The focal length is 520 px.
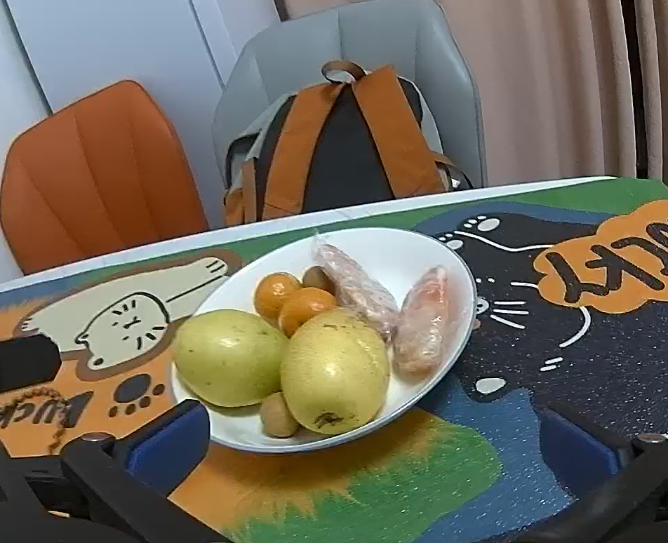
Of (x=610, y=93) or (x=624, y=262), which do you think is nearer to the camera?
(x=624, y=262)

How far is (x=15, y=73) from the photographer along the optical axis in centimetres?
109.4

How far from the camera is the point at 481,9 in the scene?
1.307 metres

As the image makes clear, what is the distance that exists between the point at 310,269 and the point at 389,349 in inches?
4.31

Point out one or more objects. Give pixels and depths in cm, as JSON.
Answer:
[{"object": "bowl", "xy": [455, 266], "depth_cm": 33.8}, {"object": "backpack", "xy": [344, 146], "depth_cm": 75.4}]

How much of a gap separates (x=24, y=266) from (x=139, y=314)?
798 mm

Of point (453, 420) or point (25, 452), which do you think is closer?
point (453, 420)

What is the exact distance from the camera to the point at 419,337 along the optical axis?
0.982 feet

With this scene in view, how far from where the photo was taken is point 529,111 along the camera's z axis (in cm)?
144.9

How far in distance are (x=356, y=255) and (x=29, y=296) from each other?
49.9cm

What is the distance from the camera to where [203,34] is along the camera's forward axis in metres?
1.039

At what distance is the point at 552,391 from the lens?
28.0 cm

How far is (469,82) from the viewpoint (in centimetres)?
71.5

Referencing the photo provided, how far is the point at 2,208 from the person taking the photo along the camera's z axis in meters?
1.035

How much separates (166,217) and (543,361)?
993 millimetres

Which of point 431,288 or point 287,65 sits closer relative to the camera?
point 431,288

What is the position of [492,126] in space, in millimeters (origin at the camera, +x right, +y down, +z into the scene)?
(479, -444, 1502)

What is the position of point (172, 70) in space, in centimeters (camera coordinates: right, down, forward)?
(-37.0, -45.4, 108.9)
